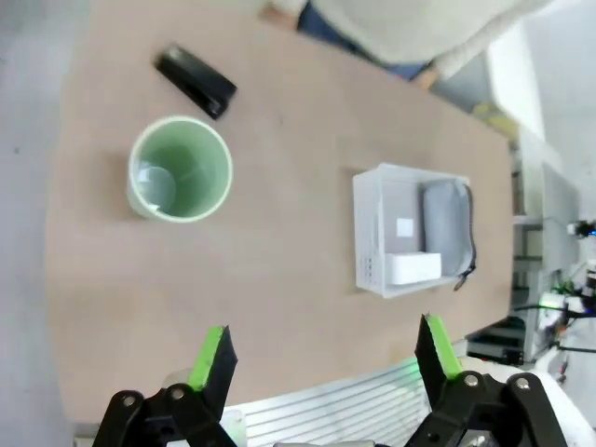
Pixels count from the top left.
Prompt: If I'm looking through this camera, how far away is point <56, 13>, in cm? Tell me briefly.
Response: The depth of point <56, 13> is 88 cm.

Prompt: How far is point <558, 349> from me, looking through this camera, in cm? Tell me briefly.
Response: The depth of point <558, 349> is 188 cm.

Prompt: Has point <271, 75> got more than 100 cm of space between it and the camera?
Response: no

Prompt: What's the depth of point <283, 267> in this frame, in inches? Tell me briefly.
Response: The range from the camera to point <283, 267> is 20 in.

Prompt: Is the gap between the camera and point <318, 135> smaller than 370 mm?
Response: no

